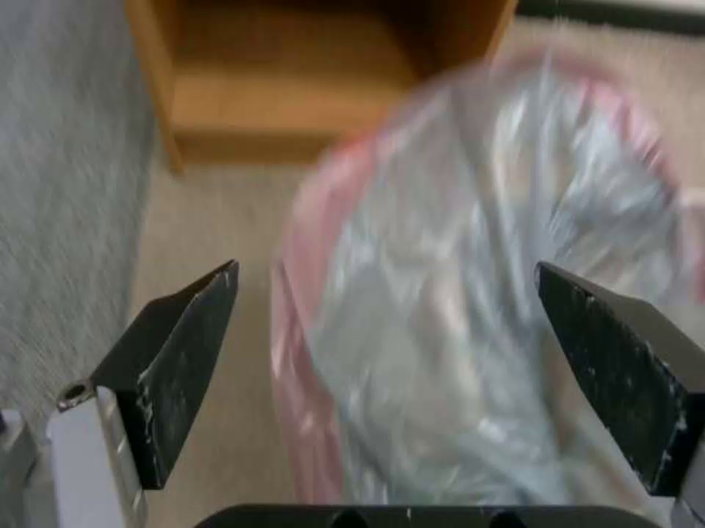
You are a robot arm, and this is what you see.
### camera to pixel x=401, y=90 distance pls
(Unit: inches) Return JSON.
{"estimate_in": 20.6}

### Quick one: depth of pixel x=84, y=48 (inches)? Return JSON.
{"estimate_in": 21.3}

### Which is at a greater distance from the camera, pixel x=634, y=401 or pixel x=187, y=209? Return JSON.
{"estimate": "pixel x=187, y=209"}

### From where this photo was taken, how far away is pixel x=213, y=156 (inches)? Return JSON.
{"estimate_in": 18.8}

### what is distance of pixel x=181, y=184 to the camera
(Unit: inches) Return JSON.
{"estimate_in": 18.7}

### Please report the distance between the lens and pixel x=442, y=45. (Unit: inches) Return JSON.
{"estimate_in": 20.8}

